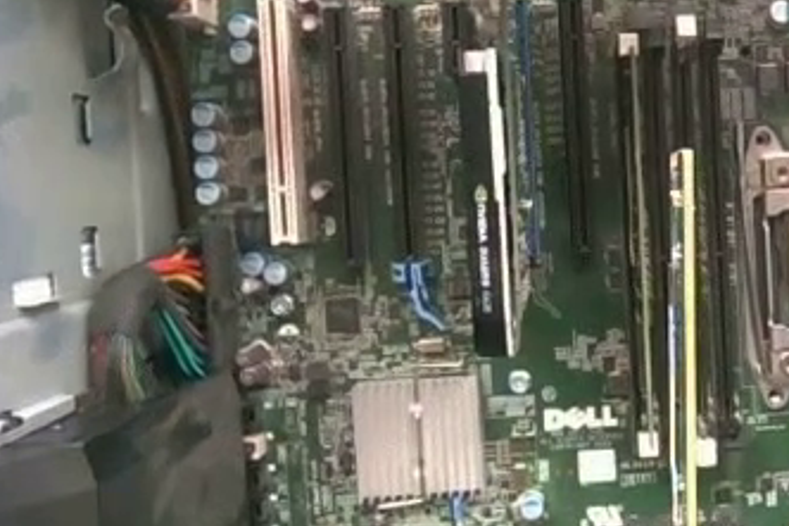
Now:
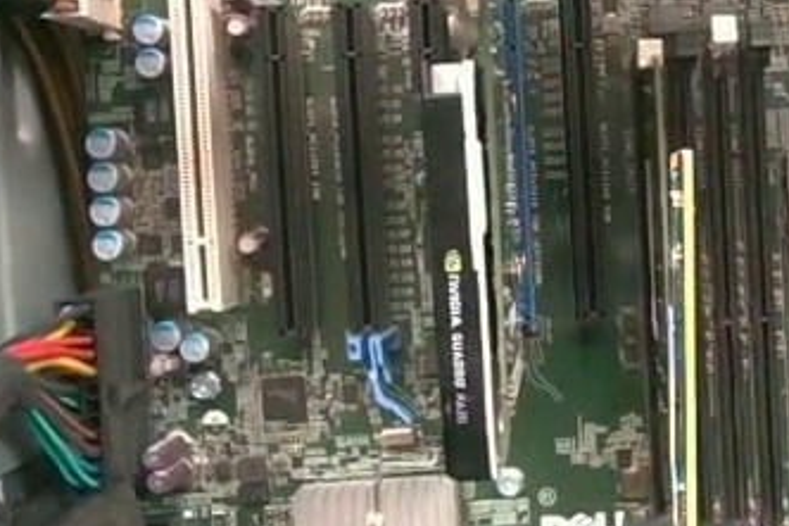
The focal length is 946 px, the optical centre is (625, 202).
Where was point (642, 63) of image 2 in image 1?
[623, 52]
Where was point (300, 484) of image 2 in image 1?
[355, 382]
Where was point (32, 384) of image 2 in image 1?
[165, 291]
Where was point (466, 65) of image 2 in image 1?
[490, 51]
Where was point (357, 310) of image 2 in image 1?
[401, 244]
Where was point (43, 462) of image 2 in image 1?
[166, 355]
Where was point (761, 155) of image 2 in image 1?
[717, 125]
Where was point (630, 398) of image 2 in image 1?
[614, 316]
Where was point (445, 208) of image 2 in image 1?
[474, 162]
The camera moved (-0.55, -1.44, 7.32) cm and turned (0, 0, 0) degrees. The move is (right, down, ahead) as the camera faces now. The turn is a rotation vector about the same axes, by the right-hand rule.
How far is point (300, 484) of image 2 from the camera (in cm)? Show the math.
In image 1: (355, 382)
Lens distortion: small
With the camera's turn undone = (355, 382) rotated by (0, 0, 0) degrees = (355, 382)
Shift in y = 382 - 484 = -102 px
Pixels from centre = 382 - 202 = 180 px
Depth = (focal length * move down - pixels from centre * move ahead) / shift = (946 * (-1.44) - 180 * 7.32) / (-102) = (-1362.24 - 1317.6) / (-102) = -2679.84 / (-102) = 26.3 cm
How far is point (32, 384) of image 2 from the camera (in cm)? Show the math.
In image 1: (165, 291)
Lens distortion: too large to triangulate
Depth ~ 21.2 cm
